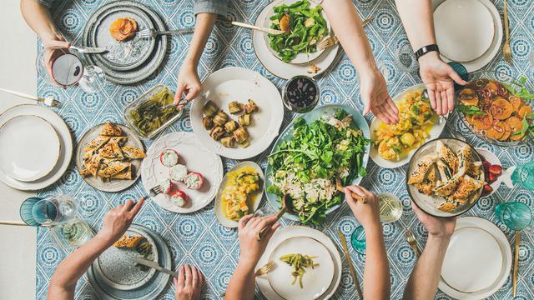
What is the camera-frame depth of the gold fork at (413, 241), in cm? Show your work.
Edge pixels: (406, 229), (419, 256)
Physical size parallel to the image plane: about 17.4 cm
Size in pixels = sqrt((419 - 406)^2 + (256 - 229)^2) = 30 px
Focal length: about 390 px
Depth = focal length * physical size / size in pixels = 390 * 17.4 / 30 = 226.2 cm
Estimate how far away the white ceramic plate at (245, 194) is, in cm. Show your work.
Edge pixels: (252, 161), (225, 227)
Physical size parallel to the image plane: about 41.9 cm
Size in pixels = sqrt((252 - 225)^2 + (227 - 161)^2) = 71 px
Depth = focal length * physical size / size in pixels = 390 * 41.9 / 71 = 230.2 cm
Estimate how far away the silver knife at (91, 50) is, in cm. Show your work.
Edge pixels: (68, 48), (107, 51)
Physical size parallel to the image plane: about 23.4 cm
Size in pixels = sqrt((107 - 68)^2 + (51 - 48)^2) = 39 px
Depth = focal length * physical size / size in pixels = 390 * 23.4 / 39 = 234.0 cm
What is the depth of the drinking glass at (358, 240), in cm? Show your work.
Edge pixels: (359, 225), (359, 254)
Physical size parallel to the image plane: about 16.9 cm
Size in pixels = 254 - 225 = 29 px
Depth = focal length * physical size / size in pixels = 390 * 16.9 / 29 = 227.3 cm
